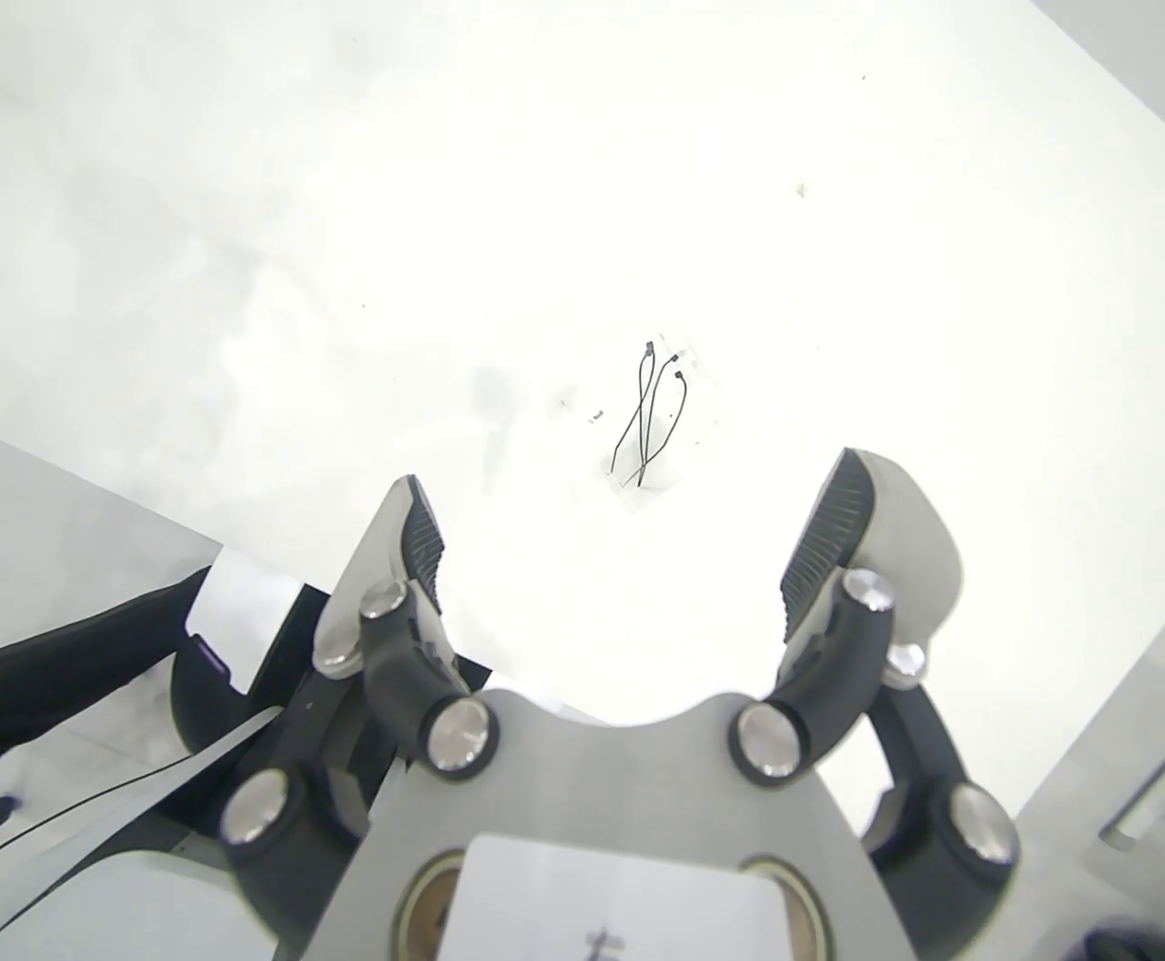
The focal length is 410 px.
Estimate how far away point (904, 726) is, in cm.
7.1
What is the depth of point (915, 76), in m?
0.275
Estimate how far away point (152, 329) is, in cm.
25.7
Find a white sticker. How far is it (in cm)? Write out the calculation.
Location: (528, 899)
Endpoints: (454, 897), (783, 897)
Size in the image = 783 - 454 = 329 px
Real size ≈ 3.5 cm
Depth = focal length * real size / size in the image = 410 * 3.5 / 329 = 4.4 cm
